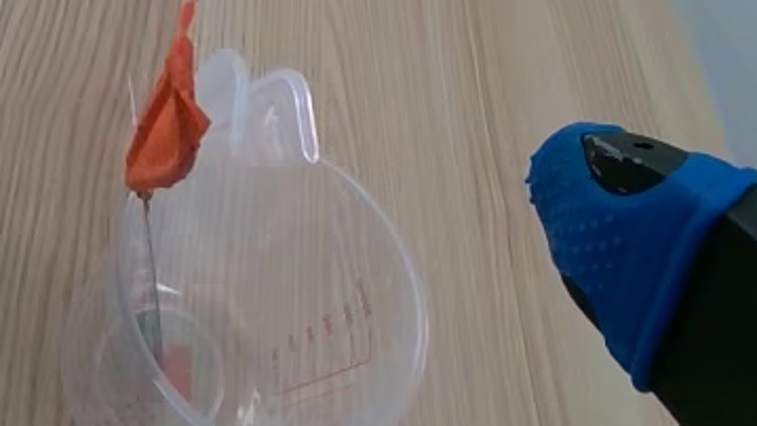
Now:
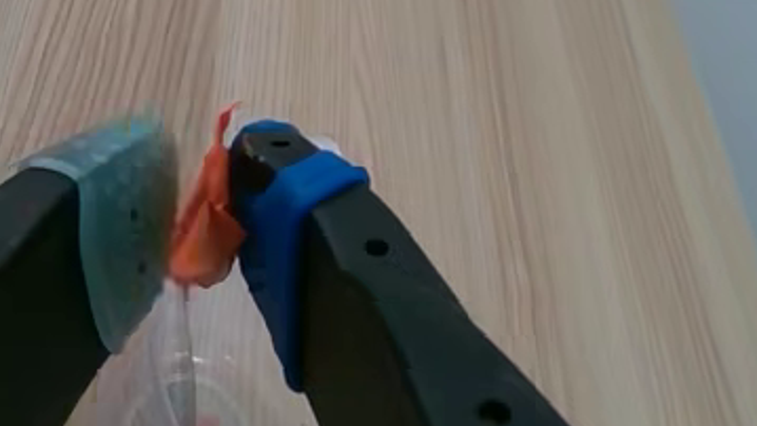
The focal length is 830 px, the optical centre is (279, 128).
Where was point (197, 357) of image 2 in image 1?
[165, 287]
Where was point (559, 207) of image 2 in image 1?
[535, 137]
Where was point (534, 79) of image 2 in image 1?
[510, 11]
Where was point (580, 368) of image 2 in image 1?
[556, 292]
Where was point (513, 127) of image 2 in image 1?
[488, 59]
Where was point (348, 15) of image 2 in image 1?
out of view
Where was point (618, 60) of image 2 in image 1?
out of view
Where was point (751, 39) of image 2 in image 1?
out of view
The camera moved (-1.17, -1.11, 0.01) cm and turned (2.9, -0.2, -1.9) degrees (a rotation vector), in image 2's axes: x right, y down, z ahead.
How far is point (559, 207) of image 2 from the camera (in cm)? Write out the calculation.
Match in image 1: (535, 137)
Lens distortion: small
With the camera's turn undone = (535, 137) rotated by (-2.9, 0.2, 1.9) degrees = (538, 188)
Shift in x = 538 - 559 = -21 px
Pixels from centre = 538 - 279 = 259 px
Depth = (focal length × move right - pixels from centre × move ahead) / shift = (830 × (-1.17) - 259 × 0.01) / (-21) = (-971.1 - 2.59) / (-21) = -973.69 / (-21) = 46.4 cm
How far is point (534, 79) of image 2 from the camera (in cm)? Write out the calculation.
Match in image 1: (510, 11)
Lens distortion: small
With the camera's turn undone = (510, 11) rotated by (-2.9, 0.2, 1.9) degrees = (515, 61)
Shift in x = 515 - 534 = -19 px
Pixels from centre = 515 - 279 = 236 px
Depth = (focal length × move right - pixels from centre × move ahead) / shift = (830 × (-1.17) - 236 × 0.01) / (-19) = (-971.1 - 2.36) / (-19) = -973.46 / (-19) = 51.2 cm
